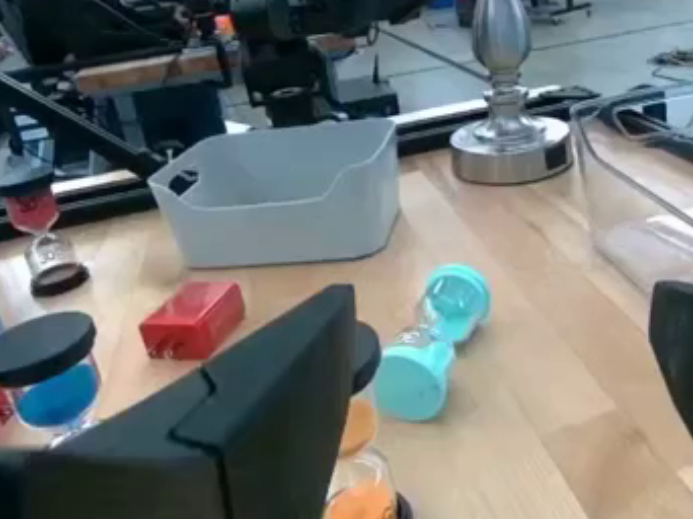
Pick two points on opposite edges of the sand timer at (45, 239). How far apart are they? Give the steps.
True size ≈ 11.0 cm
Opposite edges: (18, 167), (64, 290)
Apparent size = √((64 - 18)² + (290 - 167)²) = 131 px
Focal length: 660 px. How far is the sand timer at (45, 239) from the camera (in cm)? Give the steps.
Depth = focal length × true size / apparent size = 660 × 11.0 / 131 = 55.4 cm
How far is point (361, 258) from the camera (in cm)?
54.4
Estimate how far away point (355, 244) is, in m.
0.541
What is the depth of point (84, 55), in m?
1.920
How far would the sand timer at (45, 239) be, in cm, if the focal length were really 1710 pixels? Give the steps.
Depth = focal length × true size / apparent size = 1710 × 11.0 / 131 = 143.6 cm
